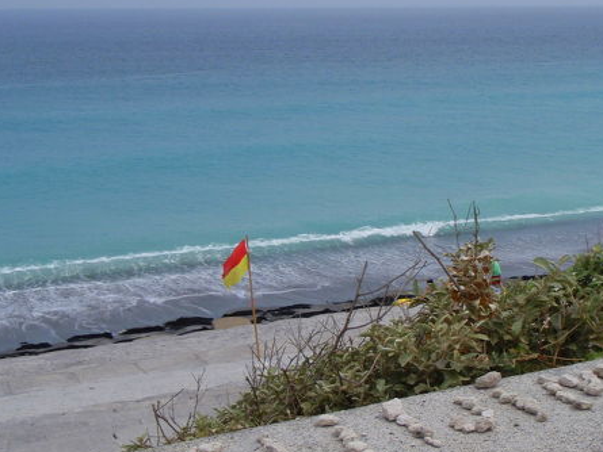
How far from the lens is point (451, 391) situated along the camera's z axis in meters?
4.47

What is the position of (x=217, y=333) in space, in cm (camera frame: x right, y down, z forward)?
(-140, 179, 1634)

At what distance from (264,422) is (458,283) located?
137 centimetres

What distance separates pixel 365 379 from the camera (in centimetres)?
489

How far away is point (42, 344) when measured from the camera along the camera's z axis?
17.8 meters

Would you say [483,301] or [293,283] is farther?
[293,283]

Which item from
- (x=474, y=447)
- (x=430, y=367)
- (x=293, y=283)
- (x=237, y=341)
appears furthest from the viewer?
(x=293, y=283)

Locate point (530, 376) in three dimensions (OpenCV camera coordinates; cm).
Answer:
(109, 72, 459)

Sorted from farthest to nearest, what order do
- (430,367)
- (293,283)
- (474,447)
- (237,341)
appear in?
(293,283)
(237,341)
(430,367)
(474,447)

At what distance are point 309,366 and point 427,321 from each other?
2.34 ft

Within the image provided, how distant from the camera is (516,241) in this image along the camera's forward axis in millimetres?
25336

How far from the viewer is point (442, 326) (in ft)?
16.3

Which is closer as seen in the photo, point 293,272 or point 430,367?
point 430,367

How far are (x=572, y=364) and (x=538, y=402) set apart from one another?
0.80 meters

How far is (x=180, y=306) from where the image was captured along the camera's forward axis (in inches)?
781

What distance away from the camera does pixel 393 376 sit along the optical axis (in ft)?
16.2

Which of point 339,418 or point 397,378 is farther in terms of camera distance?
point 397,378

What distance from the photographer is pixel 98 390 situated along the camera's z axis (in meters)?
13.2

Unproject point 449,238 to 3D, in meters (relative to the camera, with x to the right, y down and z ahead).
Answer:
(3.88, 0.34, 25.62)

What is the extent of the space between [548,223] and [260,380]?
897 inches

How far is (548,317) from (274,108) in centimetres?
4888

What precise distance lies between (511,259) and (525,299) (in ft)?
60.3

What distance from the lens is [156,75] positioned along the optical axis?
3012 inches
